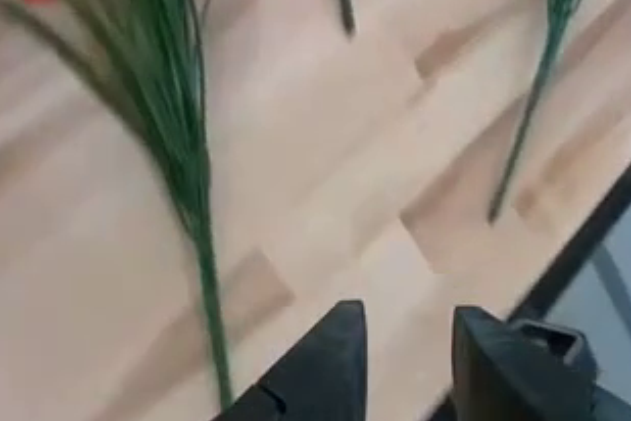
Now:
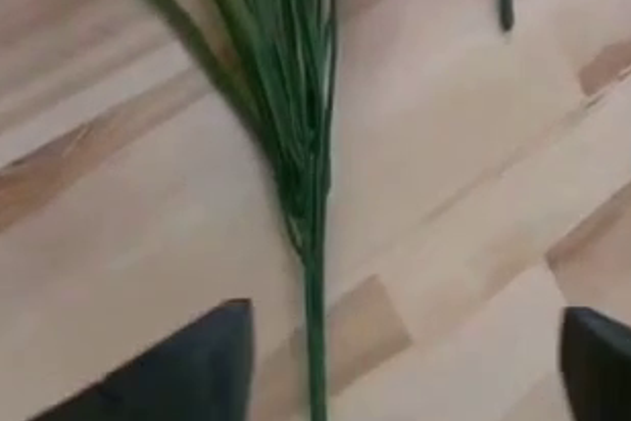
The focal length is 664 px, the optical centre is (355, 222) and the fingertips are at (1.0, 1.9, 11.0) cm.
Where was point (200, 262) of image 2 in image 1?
[109, 252]
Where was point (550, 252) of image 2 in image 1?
[404, 213]
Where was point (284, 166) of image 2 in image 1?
[171, 166]
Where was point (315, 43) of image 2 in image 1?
[186, 62]
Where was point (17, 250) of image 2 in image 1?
out of view
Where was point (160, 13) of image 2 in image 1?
[49, 46]
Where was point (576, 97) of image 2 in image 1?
[415, 81]
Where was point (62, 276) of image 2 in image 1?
out of view
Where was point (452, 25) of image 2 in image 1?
[303, 32]
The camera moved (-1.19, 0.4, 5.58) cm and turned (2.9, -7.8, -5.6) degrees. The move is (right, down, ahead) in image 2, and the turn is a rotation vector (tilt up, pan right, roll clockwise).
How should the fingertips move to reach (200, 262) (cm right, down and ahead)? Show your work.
Match in image 1: (109, 252)
Lens distortion: small
With the camera's turn undone = (109, 252) rotated by (-2.9, 7.8, 5.6) degrees = (204, 265)
Parallax in x = 204 - 200 = 4 px, too small to triangulate
Depth by eye ≈ 21.8 cm
Right of the camera = (x - centre x) × depth / focal length = (200 - 355) × 21.8 / 664 = -5.1 cm
Down from the camera = (y - centre y) × depth / focal length = (262 - 222) × 21.8 / 664 = 1.3 cm
From the fingertips = (right, down, depth) - fingertips = (-5.1, 1.3, 21.8) - (1.0, 1.9, 11.0) = (-6.1, -0.6, 10.8) cm
Between the fingers? no
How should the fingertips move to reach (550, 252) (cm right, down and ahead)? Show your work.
Match in image 1: (404, 213)
Lens distortion: small
With the camera's turn undone = (404, 213) rotated by (-2.9, 7.8, 5.6) degrees = (495, 256)
Parallax in x = 495 - 550 = -55 px
Pixels from centre = 495 - 355 = 140 px
Depth = (focal length × move right - pixels from centre × move ahead) / parallax = (664 × (-1.19) - 140 × 5.58) / (-55) = (-790.16 - 781.2) / (-55) = -1571.36 / (-55) = 28.6 cm
Right of the camera = (x - centre x) × depth / focal length = (550 - 355) × 28.6 / 664 = 8.4 cm
Down from the camera = (y - centre y) × depth / focal length = (252 - 222) × 28.6 / 664 = 1.3 cm
From the fingertips = (right, down, depth) - fingertips = (8.4, 1.3, 28.6) - (1.0, 1.9, 11.0) = (7.4, -0.6, 17.6) cm
Between the fingers? no
